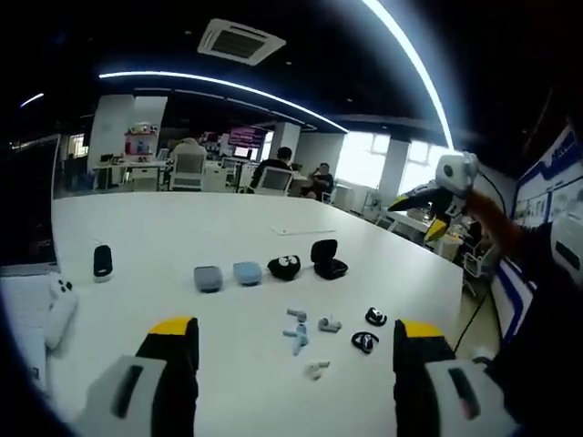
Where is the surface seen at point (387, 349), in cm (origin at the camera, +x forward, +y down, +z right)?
(23.9, 19.2, 14.7)

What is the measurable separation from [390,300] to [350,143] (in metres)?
5.89

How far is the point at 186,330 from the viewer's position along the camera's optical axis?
80mm

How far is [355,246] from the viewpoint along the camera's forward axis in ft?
2.19

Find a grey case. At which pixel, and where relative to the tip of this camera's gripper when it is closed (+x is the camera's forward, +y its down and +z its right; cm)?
[209,278], offset (17.2, 3.3, -14.5)

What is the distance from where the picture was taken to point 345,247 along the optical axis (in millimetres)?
639

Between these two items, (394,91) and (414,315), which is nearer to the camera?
(414,315)

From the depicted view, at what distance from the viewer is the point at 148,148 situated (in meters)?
2.49

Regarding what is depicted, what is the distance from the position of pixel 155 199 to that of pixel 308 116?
5763 millimetres

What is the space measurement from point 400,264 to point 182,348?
0.67m

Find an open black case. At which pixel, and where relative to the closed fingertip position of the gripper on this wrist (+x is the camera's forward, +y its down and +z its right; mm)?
(327, 259), offset (342, 23, 80)

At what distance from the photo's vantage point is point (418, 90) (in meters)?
2.01

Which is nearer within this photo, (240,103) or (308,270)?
(308,270)

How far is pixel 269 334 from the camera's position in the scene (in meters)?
0.24

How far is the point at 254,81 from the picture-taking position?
2.97m

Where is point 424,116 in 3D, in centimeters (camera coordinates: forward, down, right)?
(278.3, -230.1, 264.8)

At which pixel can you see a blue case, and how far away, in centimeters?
[246, 272], 33.8 centimeters

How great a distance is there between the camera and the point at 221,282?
307mm

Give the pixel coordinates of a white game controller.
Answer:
(59, 305)

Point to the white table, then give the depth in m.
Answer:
(182, 228), 0.494 m

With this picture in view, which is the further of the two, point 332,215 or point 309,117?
point 309,117

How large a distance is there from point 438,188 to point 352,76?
328.8 cm
